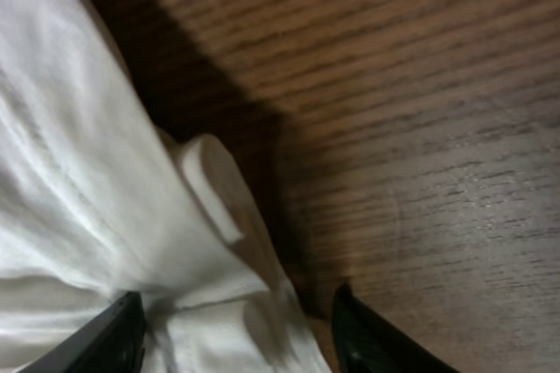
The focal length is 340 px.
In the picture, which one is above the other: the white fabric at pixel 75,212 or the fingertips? The white fabric at pixel 75,212
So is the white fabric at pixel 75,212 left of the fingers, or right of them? Left
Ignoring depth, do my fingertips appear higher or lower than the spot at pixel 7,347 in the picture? Higher
